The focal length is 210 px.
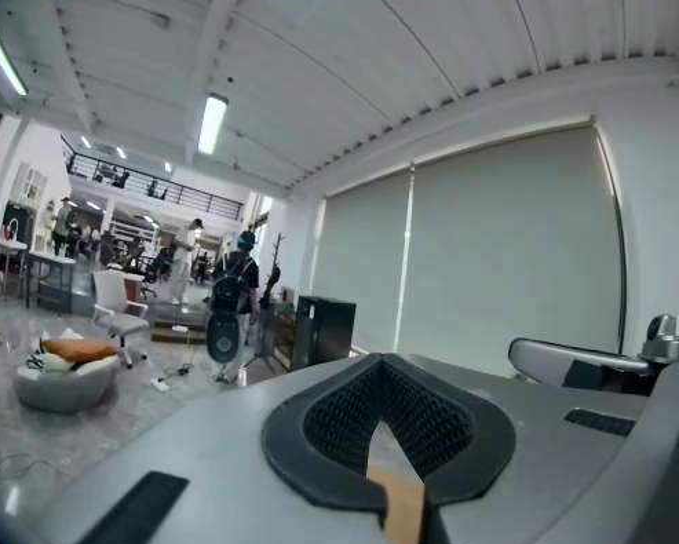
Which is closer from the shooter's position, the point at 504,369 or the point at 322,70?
the point at 504,369

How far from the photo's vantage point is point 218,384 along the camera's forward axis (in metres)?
1.91

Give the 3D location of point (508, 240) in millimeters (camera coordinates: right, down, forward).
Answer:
(1188, -206, 1168)

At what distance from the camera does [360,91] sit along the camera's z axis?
1.44 m

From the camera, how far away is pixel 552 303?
0.91m

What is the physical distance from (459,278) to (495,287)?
0.943 feet

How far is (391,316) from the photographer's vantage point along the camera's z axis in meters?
1.97

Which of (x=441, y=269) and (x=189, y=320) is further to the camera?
(x=189, y=320)

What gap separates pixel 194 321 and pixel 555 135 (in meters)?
4.85

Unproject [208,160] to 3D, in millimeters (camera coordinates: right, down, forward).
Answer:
(-2257, -1790, 3011)

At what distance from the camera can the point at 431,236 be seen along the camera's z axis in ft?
5.58

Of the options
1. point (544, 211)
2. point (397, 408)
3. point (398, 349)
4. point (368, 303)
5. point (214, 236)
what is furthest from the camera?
point (214, 236)

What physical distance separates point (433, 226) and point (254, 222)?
4798 millimetres

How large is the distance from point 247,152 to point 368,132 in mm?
1848

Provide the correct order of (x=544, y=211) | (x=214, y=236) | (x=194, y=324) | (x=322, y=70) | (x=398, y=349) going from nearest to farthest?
(x=544, y=211), (x=322, y=70), (x=398, y=349), (x=194, y=324), (x=214, y=236)

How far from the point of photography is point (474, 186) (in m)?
1.40

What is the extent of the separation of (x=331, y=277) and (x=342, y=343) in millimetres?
1222

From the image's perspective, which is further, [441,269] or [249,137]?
[249,137]

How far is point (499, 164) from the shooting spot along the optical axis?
122.4cm

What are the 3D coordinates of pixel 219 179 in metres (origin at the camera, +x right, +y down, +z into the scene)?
(-2.110, -1.526, 3.233)

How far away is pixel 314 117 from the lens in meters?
1.88

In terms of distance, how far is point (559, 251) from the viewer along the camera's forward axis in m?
0.88

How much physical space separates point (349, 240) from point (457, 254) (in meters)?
1.45
